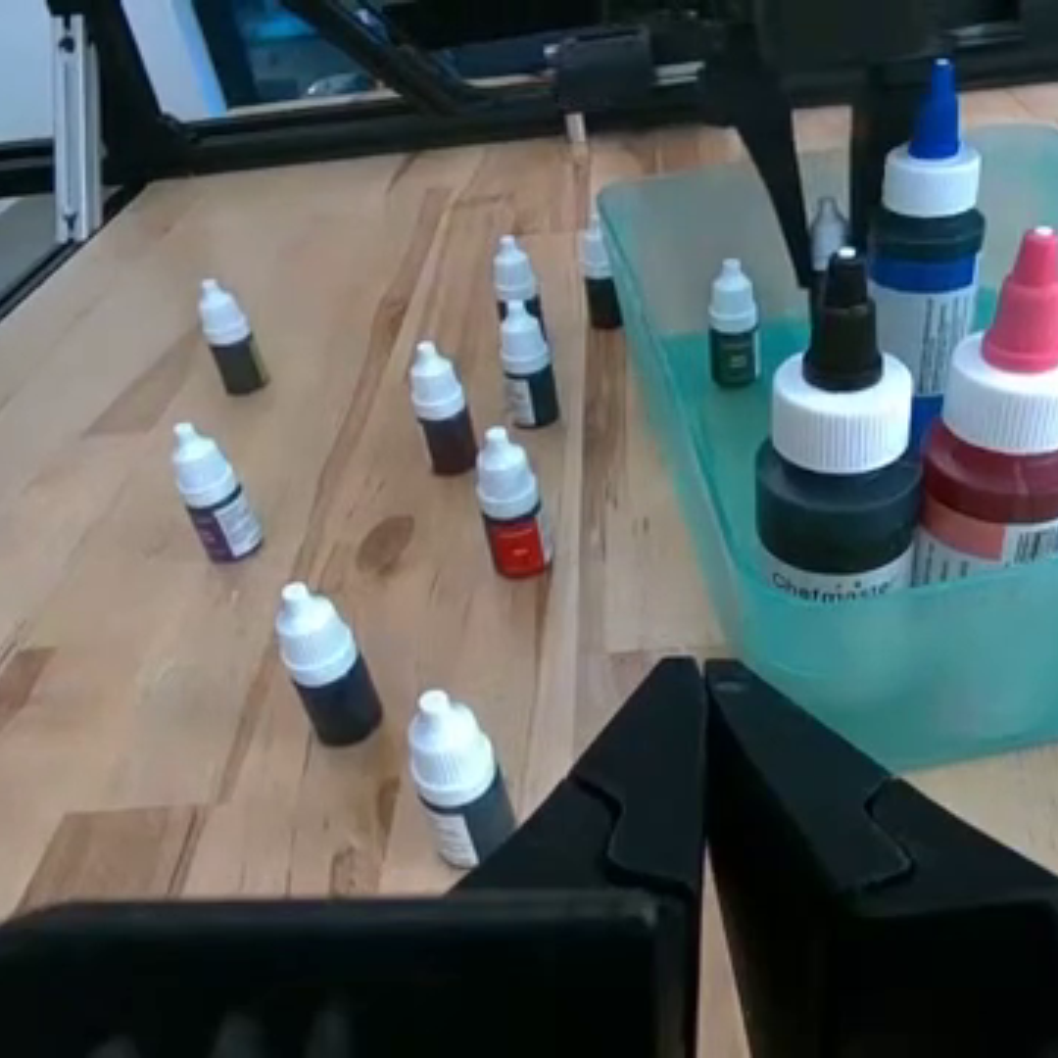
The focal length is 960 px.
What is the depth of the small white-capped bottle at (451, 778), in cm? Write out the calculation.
Physical span ~ 1.7 cm
Opposite edges: (419, 789), (494, 764)
Span in pixels = sqrt((494 - 419)**2 + (789 - 764)**2) = 79 px
Distance from the camera = focal length * physical span / span in pixels = 960 * 1.7 / 79 = 20.7 cm
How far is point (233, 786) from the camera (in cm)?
24.5
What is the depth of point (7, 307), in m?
0.516
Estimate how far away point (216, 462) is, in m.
0.305
